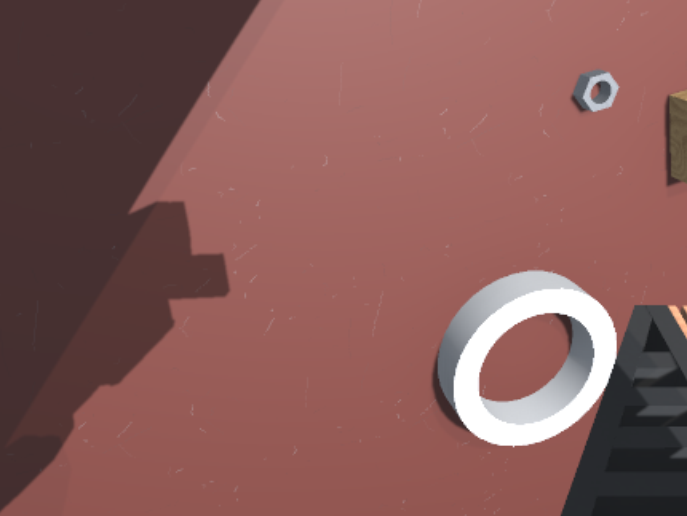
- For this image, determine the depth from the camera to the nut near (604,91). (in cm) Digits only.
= 39.7
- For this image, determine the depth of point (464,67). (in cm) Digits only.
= 37.5
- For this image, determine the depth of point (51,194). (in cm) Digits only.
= 34.6
